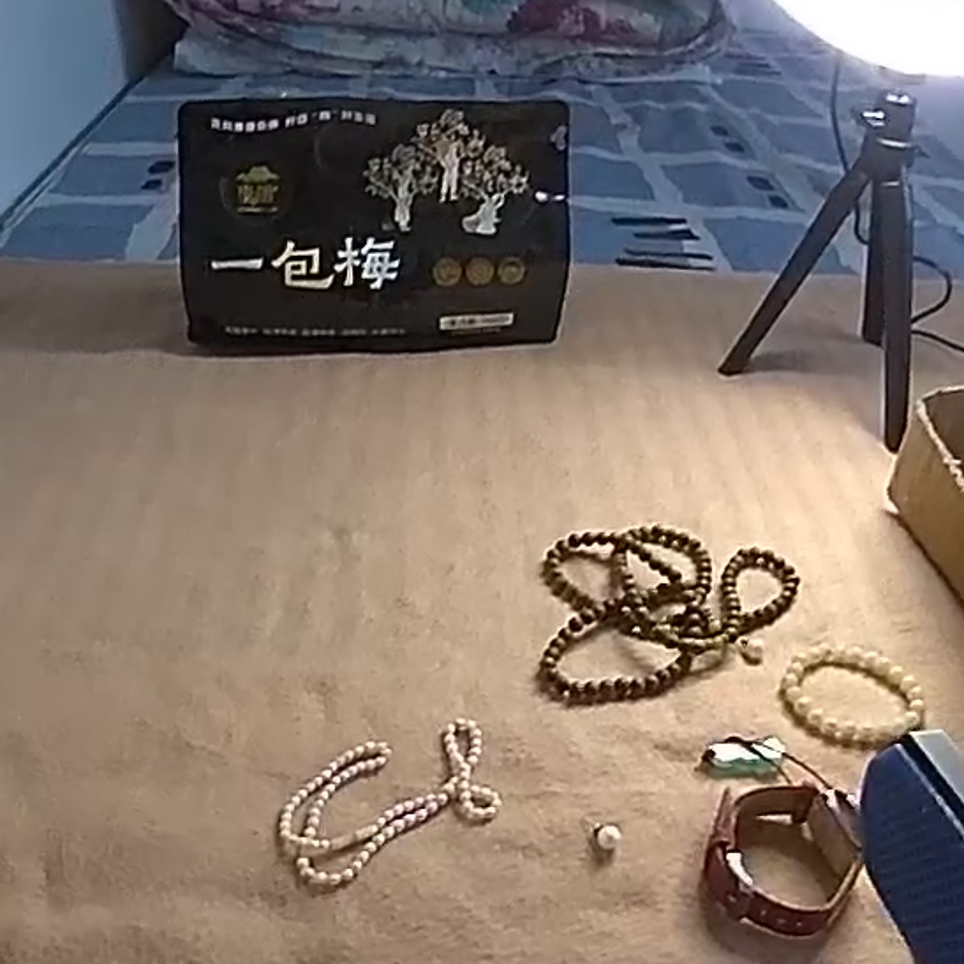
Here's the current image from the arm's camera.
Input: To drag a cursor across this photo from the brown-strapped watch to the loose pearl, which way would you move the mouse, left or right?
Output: left
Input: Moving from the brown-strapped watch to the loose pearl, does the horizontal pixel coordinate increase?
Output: no
